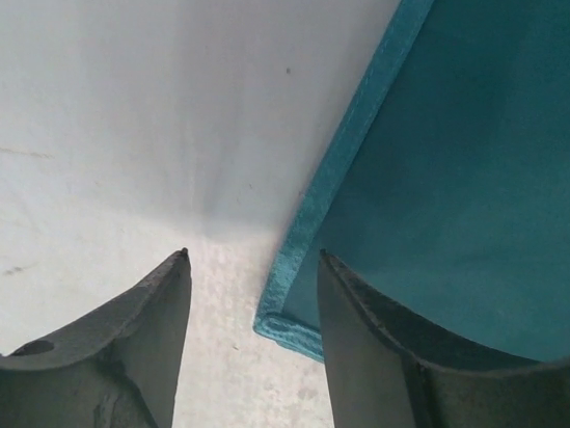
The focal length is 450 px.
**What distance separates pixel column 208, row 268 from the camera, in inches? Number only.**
6.5

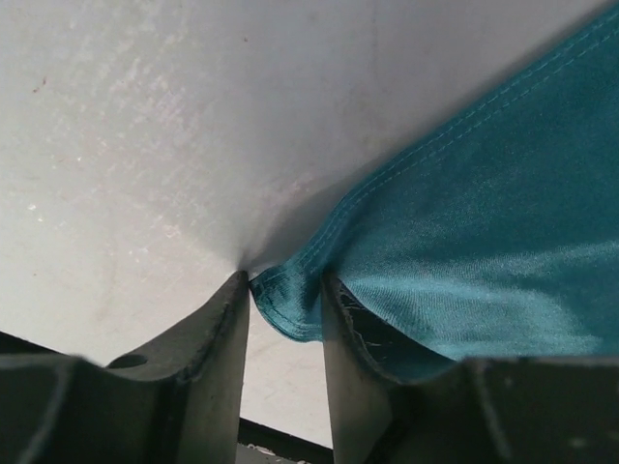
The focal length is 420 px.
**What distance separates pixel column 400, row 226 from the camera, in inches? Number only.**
5.1

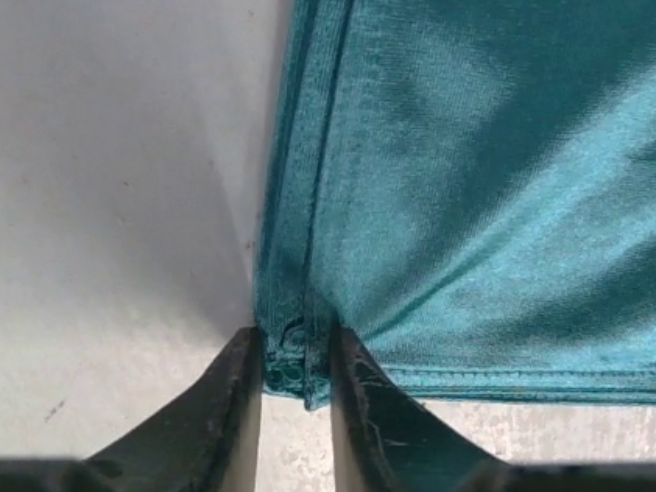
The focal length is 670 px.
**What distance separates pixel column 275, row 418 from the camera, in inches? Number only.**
6.5

